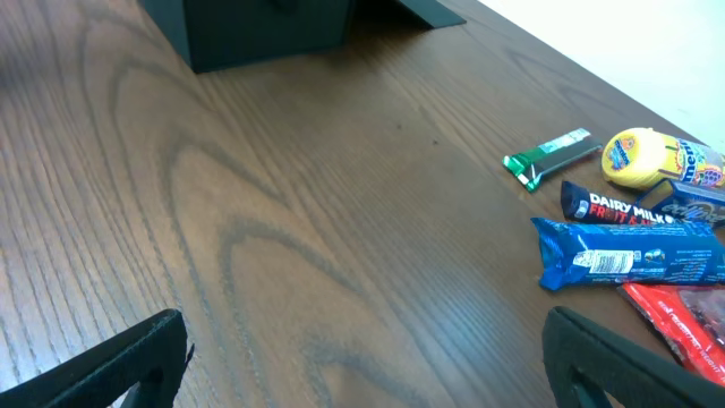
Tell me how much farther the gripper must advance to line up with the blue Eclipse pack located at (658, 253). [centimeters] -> 16 cm from the fingertips.
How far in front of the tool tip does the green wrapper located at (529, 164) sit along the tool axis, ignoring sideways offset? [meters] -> About 0.25 m.
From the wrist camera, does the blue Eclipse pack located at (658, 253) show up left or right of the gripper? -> Should be right.
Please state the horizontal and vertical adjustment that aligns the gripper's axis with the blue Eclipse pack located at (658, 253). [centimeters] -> It's 22 cm right and 7 cm down in the gripper's frame.
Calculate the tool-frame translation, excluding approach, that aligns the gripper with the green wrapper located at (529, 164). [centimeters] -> Aligning the claw with the green wrapper located at (529, 164) in the gripper's frame takes 15 cm right and 4 cm down.
